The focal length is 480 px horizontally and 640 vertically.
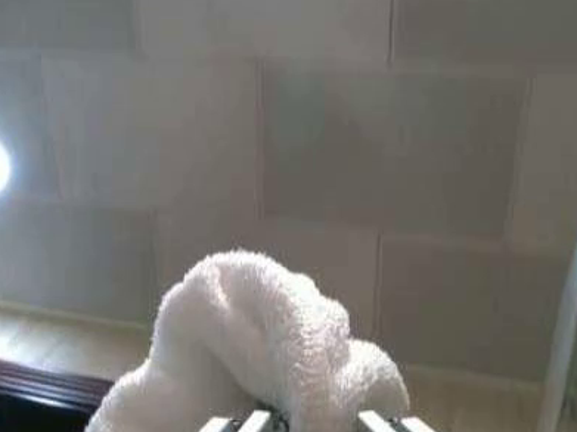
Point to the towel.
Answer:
[248, 317]

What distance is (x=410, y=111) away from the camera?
111.9 centimetres

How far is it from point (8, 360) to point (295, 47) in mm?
1014

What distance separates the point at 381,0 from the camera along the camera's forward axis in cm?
106.9

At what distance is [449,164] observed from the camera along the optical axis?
3.709 feet

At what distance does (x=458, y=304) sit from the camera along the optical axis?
3.987ft

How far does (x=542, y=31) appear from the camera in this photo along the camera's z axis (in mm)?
1013

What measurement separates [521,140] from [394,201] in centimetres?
29.7

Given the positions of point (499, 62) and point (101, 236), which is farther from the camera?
point (101, 236)

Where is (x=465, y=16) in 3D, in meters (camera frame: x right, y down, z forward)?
(0.376, -0.316, 1.039)

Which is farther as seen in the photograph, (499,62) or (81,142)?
(81,142)

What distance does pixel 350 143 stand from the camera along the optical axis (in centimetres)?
116.8

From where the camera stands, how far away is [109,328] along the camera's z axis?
57.34 inches

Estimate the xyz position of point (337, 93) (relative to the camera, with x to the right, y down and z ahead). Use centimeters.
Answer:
(11.4, -21.5, 114.5)

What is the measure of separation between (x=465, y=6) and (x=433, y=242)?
1.353 feet

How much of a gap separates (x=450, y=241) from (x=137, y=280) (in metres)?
0.882

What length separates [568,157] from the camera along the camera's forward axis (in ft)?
3.507
